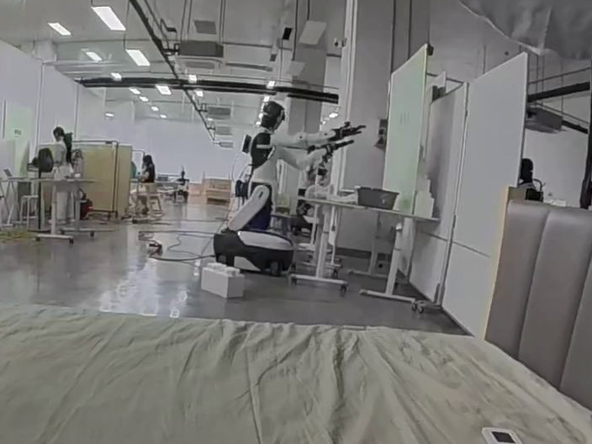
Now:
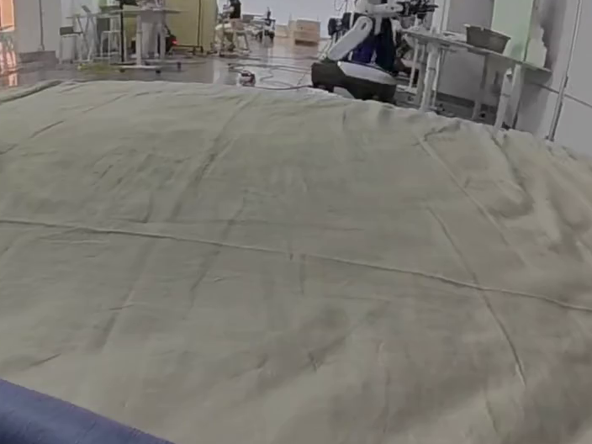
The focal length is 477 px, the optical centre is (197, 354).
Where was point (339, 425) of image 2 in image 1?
out of view
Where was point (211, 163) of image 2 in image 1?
out of view
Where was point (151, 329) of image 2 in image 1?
out of view
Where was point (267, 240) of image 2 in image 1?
out of view
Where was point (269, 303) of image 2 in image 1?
out of view
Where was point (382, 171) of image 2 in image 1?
out of view
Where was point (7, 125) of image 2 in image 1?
out of view
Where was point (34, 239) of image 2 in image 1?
out of view
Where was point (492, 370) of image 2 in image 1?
out of view
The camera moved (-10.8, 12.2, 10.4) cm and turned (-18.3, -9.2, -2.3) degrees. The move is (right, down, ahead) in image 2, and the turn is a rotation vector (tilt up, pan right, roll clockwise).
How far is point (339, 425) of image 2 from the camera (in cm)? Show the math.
Match in image 1: out of view, so can't triangulate
Depth ≈ 17.5 cm
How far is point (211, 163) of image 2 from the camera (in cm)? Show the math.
Match in image 1: out of view, so can't triangulate
Depth ≈ 41.2 cm
